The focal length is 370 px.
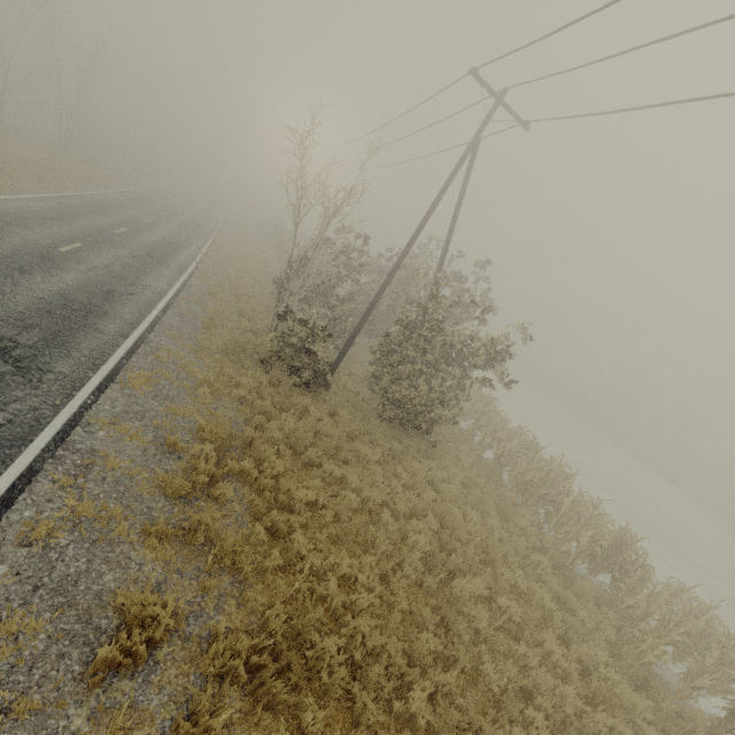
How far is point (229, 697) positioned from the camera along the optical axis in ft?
15.0

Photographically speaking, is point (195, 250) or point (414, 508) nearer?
point (414, 508)

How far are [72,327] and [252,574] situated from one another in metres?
7.84

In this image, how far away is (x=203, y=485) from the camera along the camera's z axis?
7.12 meters

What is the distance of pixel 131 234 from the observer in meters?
19.1

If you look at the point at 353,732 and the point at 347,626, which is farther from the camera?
the point at 347,626

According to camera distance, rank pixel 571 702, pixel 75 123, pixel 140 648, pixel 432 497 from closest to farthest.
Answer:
pixel 140 648 < pixel 571 702 < pixel 432 497 < pixel 75 123

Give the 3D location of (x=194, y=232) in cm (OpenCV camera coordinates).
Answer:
(-1323, -1033, 2814)

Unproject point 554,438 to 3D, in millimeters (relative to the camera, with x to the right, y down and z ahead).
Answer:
(14711, 5567, 28969)

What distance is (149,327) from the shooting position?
11.6m

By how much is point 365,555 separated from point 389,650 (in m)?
1.87

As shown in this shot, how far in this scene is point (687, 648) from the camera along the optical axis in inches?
394

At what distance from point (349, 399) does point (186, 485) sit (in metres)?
7.70

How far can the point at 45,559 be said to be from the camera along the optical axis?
4.86 metres

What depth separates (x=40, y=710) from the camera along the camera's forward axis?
3.71 metres

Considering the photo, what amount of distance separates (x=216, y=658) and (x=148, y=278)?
14.5 meters

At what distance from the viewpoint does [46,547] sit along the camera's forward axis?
16.4 feet

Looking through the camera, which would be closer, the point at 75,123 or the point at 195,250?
the point at 195,250

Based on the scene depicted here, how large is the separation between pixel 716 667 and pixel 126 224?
28.8 meters

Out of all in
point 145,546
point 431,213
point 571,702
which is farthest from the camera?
point 431,213
